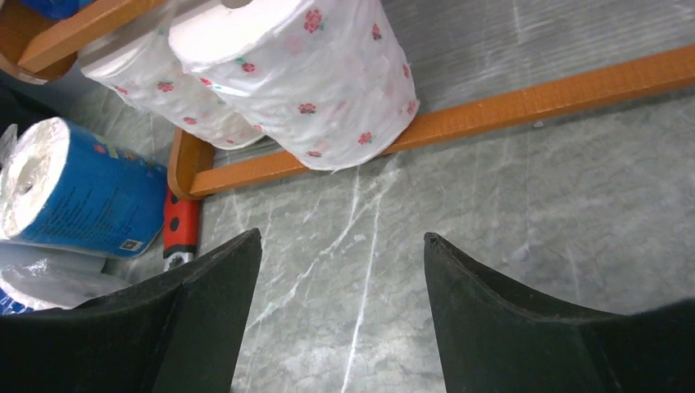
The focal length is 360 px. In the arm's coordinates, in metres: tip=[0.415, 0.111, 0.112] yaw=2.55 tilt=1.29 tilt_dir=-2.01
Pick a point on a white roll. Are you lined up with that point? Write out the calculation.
White roll: pixel (300, 60)
Where the gripper would land if lowered straight down: (415, 274)
Error right in the image ≈ -0.010 m
Error up in the image ≈ 0.080 m
Image right, in the arm's axes = (cos(yaw), sin(yaw)) = (cos(2.55), sin(2.55)) = (-0.830, 0.558)
Image up, in the arm's axes = (-sin(yaw), cos(yaw)) = (-0.558, -0.830)
Move = error right × image right + error up × image up = -0.010 × (-0.830, 0.558) + 0.080 × (-0.558, -0.830) = (-0.036, -0.072) m
Target = tip + move = (0.415, 0.111) + (-0.036, -0.072) = (0.379, 0.039) m
Length of the move = √((-0.036)² + (-0.072)²) = 0.080 m
Lined up (within 0.02 m)? 0.080 ≥ 0.02, so no
